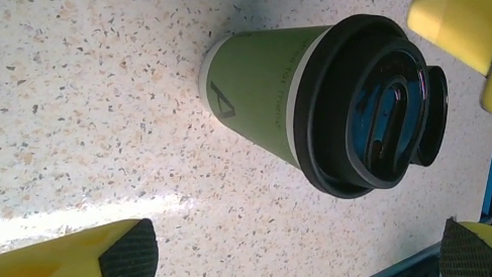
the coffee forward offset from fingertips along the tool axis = 73 millimetres.
